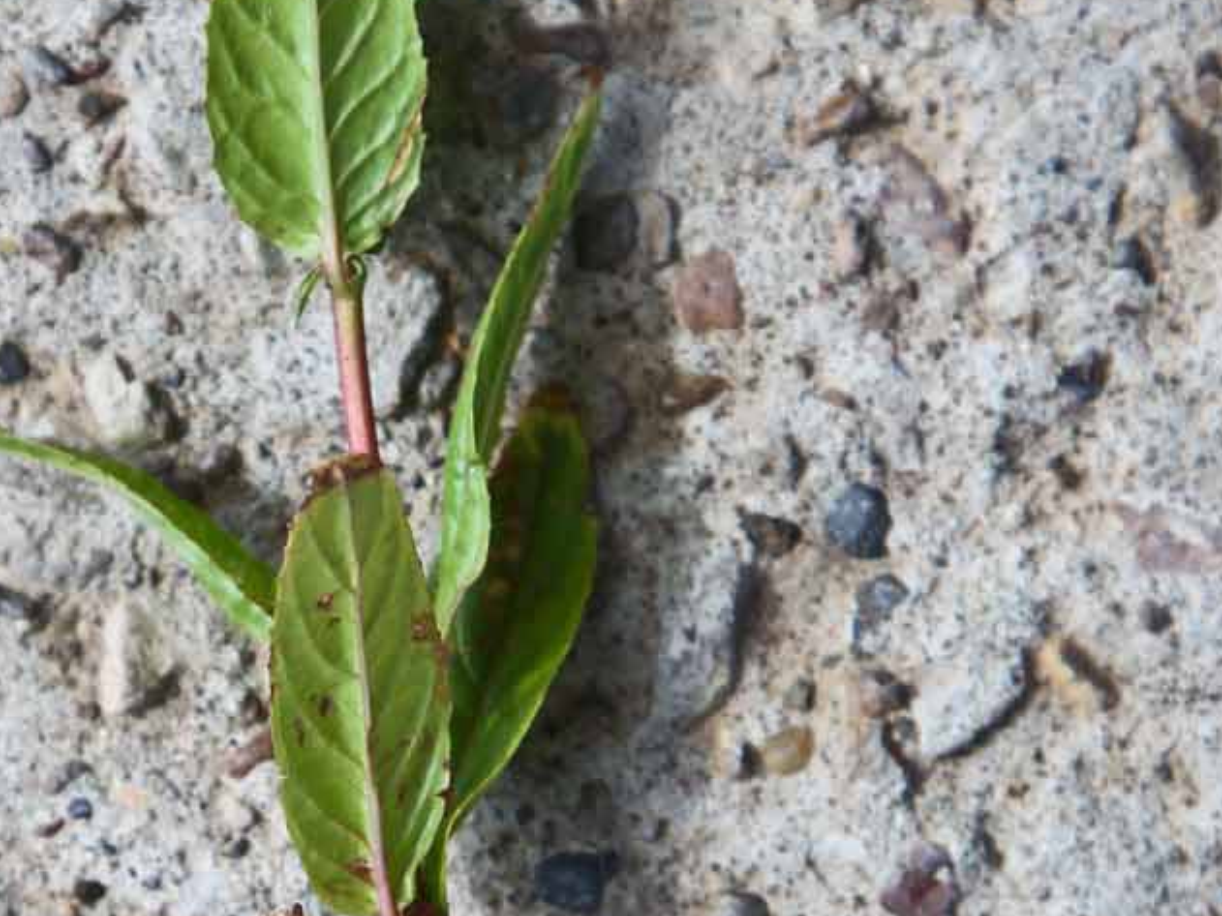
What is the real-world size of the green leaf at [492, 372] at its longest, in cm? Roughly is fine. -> 4
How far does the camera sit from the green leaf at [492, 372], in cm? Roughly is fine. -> 25
